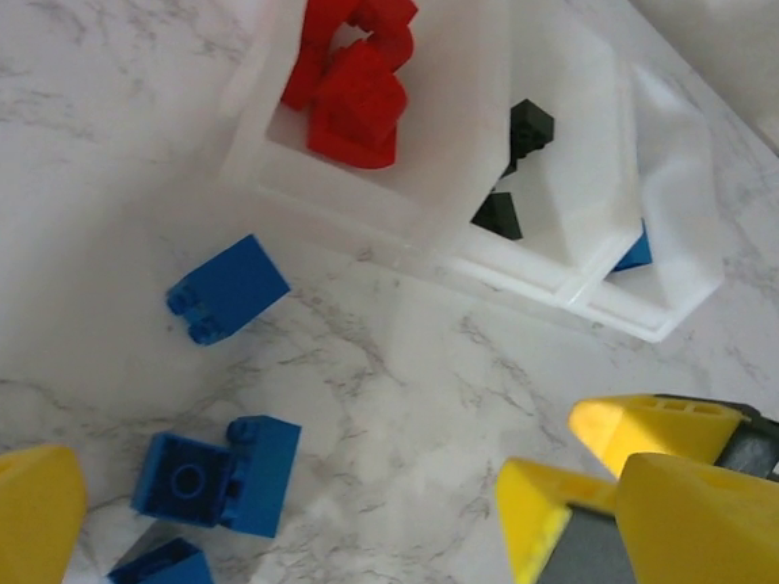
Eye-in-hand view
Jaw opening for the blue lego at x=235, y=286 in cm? The blue lego at x=235, y=286: about 3.1 centimetres.
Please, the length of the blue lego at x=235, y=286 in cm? 4.7 centimetres.
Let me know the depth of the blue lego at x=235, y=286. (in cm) 23.1 centimetres or so.
